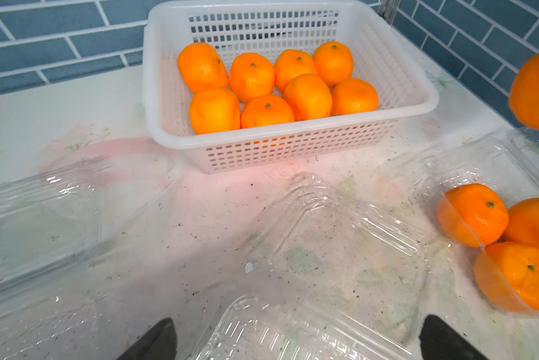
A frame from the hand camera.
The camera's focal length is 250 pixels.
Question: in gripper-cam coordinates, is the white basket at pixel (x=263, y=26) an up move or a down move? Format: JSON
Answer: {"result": "up"}

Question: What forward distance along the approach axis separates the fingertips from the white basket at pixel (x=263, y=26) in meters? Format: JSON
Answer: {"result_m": 0.423}

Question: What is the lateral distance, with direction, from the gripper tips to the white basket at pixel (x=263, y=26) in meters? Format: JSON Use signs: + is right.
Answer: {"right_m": -0.060}

